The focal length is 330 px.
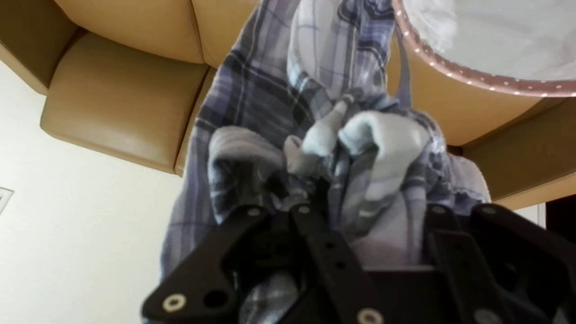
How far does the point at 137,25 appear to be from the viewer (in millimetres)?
1155

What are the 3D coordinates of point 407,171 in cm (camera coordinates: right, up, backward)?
(4.5, -0.3, -12.6)

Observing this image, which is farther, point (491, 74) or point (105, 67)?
point (105, 67)

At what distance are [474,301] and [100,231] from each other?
1.575 m

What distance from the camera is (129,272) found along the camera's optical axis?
1.376 metres

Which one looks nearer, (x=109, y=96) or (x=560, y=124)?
(x=560, y=124)

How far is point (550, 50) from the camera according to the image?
362 millimetres

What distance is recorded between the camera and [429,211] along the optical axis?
126 millimetres

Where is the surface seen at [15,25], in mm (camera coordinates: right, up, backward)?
(-901, 451, -1087)

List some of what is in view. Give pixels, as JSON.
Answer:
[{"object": "shirt", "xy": [270, 99]}]

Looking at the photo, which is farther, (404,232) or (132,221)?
(132,221)

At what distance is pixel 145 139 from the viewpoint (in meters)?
1.308

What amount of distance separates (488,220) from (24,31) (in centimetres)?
147.6

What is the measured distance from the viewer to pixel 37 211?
1.373 metres

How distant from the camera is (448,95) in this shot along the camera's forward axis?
1.080 metres

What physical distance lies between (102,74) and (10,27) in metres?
0.293

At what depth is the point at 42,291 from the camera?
133.9 centimetres

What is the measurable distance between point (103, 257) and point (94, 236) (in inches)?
3.65
